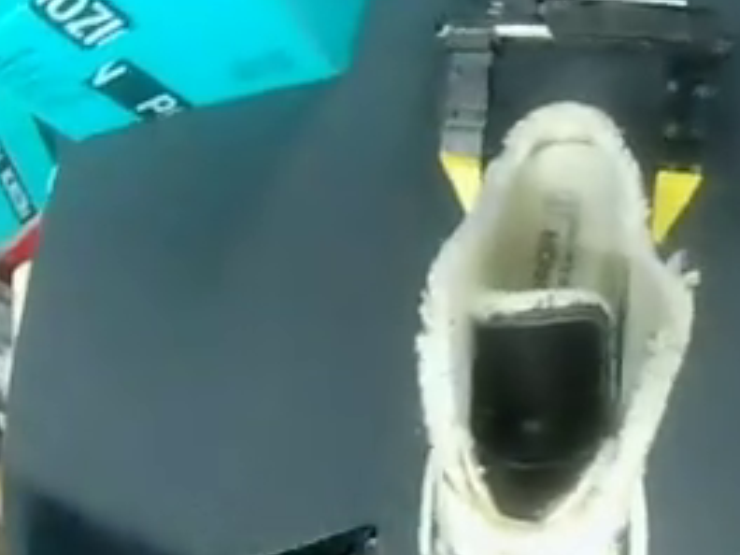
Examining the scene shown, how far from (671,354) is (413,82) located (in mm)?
247

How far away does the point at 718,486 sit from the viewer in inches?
8.62

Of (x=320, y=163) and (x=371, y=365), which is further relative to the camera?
(x=320, y=163)

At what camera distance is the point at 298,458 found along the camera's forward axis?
12.14 inches

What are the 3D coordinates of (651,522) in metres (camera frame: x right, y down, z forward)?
(0.121, 0.112, 0.227)

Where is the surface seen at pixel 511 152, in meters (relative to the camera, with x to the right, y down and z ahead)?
(0.061, -0.056, 0.257)

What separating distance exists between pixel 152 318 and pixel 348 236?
5.96 inches

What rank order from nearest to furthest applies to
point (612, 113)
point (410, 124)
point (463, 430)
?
1. point (463, 430)
2. point (612, 113)
3. point (410, 124)

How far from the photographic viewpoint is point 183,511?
0.333m

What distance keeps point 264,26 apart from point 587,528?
0.996 ft

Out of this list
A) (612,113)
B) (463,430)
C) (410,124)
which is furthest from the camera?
(410,124)

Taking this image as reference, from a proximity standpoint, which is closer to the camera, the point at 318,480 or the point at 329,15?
the point at 318,480

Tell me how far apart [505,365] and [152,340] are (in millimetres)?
261

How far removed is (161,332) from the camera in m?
0.373

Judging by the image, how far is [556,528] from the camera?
0.171 meters

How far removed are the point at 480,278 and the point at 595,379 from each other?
2.22 inches

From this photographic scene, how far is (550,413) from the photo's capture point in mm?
194

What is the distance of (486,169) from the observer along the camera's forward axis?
27.3 centimetres

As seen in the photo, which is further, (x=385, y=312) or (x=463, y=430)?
(x=385, y=312)

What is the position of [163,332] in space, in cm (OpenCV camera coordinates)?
(-13.8, 3.1, 37.2)

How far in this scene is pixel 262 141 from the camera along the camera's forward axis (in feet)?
1.247

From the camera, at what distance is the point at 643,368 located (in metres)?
0.160

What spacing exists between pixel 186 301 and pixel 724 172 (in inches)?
12.70
